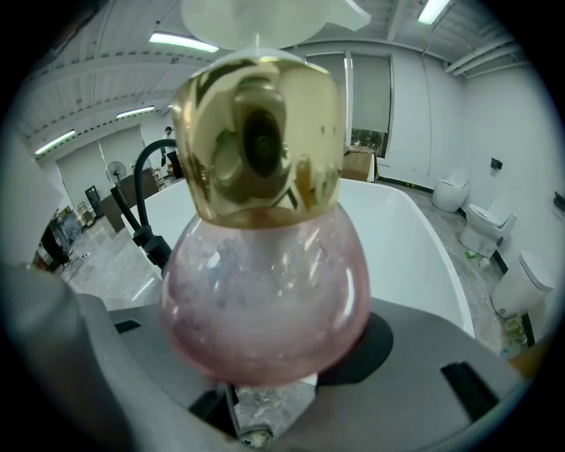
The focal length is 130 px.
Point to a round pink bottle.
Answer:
(266, 292)

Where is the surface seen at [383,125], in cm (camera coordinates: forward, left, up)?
(180.1, -188.8, 183.4)

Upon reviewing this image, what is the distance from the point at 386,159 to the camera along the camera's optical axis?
6.743ft

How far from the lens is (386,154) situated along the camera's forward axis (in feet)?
6.57

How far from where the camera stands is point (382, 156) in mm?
2150

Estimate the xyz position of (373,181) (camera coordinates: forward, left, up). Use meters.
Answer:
(1.245, -0.985, 0.455)

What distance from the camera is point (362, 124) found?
1971 millimetres

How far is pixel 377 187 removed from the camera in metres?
0.55

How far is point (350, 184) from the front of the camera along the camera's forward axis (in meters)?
0.60

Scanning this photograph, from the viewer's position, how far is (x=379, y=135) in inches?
76.81

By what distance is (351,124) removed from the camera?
2.02 m
